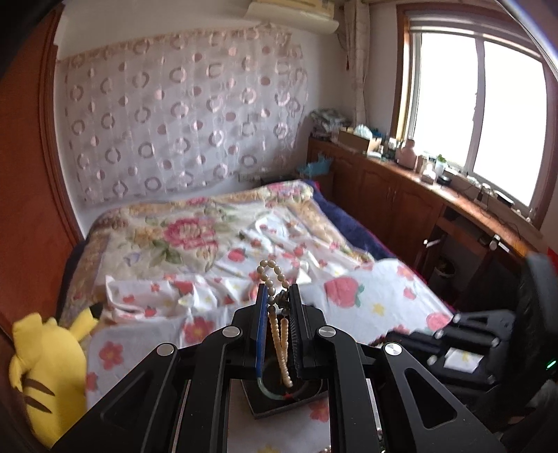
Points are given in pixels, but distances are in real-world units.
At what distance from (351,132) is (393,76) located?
0.743 m

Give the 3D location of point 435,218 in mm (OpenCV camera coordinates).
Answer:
(971, -117, 1074)

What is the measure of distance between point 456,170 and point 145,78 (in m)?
2.575

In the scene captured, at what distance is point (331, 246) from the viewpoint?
0.854m

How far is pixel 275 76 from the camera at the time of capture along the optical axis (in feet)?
5.095

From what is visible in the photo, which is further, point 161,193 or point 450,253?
point 161,193

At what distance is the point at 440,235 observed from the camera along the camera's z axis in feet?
3.474

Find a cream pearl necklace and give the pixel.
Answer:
(281, 344)

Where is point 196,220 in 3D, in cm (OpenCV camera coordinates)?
(-42.7, -8.9, 106.3)

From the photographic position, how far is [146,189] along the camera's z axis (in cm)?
165.8

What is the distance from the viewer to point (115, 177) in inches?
56.90

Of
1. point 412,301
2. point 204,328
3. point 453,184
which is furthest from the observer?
point 453,184

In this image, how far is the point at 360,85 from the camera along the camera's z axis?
155.6cm

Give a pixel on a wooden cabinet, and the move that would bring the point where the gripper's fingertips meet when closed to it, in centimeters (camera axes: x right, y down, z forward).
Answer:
[400, 194], offset (84.1, -32.5, 115.8)

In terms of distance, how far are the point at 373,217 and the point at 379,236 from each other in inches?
6.34

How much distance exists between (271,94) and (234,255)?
5.210 ft

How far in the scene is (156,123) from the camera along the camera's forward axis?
4.552 ft

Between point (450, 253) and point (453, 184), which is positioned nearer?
point (453, 184)

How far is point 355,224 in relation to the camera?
1100 mm
